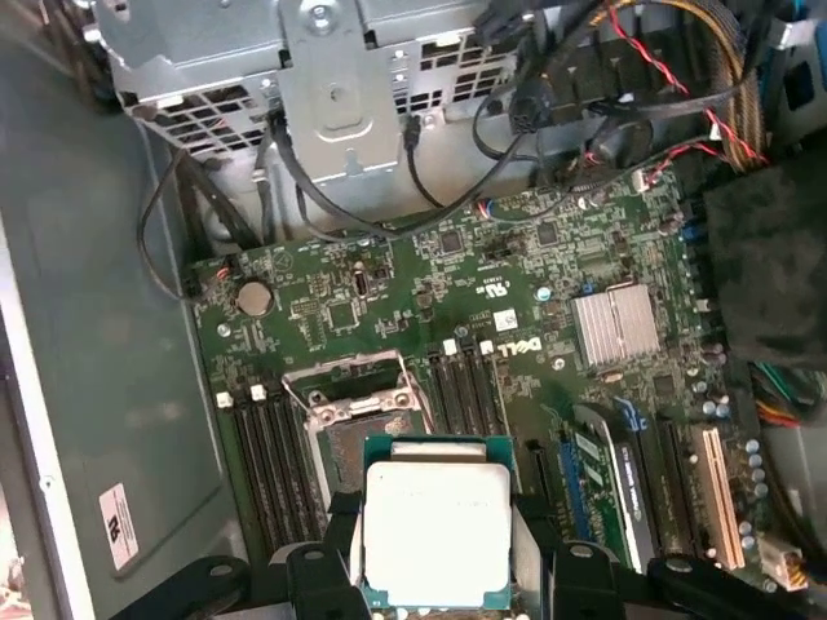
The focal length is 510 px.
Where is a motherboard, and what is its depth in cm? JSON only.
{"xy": [558, 332], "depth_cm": 31.4}
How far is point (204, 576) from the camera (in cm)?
9.7
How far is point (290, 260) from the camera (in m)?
0.313
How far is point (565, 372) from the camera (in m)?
0.315
